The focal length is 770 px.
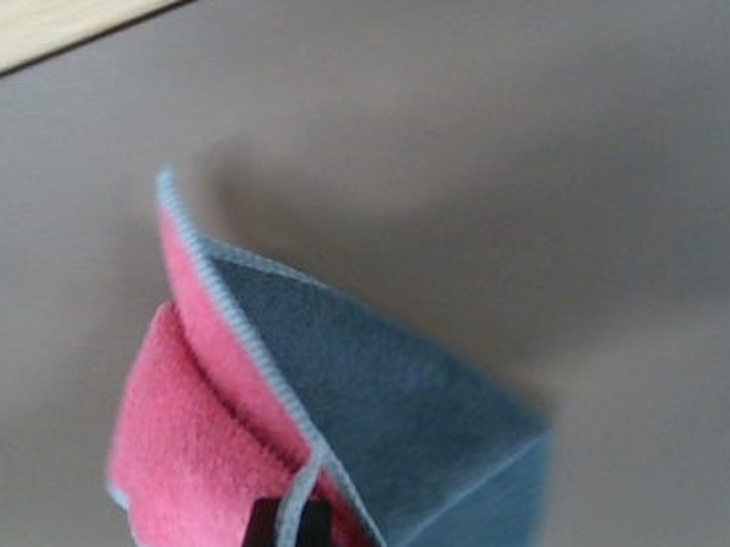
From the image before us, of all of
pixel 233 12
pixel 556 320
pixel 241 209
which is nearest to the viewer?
pixel 233 12

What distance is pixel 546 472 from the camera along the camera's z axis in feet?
0.923

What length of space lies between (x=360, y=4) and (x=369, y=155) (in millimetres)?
42

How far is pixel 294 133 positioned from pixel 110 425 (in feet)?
0.375

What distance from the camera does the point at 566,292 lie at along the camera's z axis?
0.253 metres

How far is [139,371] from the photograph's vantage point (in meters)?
0.227

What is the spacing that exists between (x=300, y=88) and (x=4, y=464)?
0.158 metres

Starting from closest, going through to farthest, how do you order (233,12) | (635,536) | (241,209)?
(233,12)
(241,209)
(635,536)

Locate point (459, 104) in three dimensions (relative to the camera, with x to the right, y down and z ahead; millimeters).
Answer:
(27, -49, 224)

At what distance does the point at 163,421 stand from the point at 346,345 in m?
0.064

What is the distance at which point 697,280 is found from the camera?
0.257m

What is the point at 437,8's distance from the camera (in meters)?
0.212

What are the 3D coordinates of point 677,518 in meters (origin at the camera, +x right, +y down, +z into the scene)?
(0.120, 0.094, 0.298)

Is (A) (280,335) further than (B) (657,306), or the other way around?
(B) (657,306)

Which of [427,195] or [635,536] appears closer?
[427,195]

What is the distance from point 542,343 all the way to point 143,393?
0.427 feet

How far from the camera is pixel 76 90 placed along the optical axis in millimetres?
208

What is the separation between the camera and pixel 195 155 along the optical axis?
0.220 meters

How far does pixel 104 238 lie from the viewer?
0.741 feet

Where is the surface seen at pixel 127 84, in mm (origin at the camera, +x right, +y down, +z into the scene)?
(-66, -52, 210)

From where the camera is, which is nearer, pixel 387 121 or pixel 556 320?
pixel 387 121

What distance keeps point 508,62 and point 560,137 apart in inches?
1.12

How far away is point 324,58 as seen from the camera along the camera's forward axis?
0.214 meters
